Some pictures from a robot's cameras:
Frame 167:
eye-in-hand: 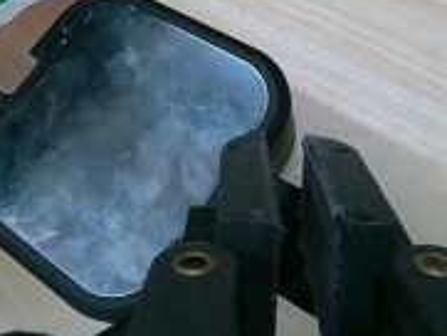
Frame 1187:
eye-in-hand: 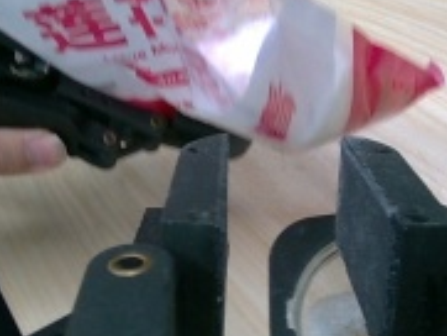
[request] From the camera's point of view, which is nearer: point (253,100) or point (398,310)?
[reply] point (398,310)
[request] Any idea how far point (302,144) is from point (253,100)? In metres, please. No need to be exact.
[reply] approx. 0.03 meters
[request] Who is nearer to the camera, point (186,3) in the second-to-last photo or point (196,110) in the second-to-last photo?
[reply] point (196,110) in the second-to-last photo
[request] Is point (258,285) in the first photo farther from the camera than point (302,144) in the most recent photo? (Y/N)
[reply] N
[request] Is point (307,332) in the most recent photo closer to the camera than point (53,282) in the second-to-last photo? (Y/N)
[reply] N
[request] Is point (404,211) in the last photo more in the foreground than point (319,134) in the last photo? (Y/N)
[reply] Y
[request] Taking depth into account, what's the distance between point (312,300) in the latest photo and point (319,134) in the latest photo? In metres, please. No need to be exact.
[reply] approx. 0.06 meters
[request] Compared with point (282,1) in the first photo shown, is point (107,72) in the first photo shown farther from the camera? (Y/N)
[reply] N
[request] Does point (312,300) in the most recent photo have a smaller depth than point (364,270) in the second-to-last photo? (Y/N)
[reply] N
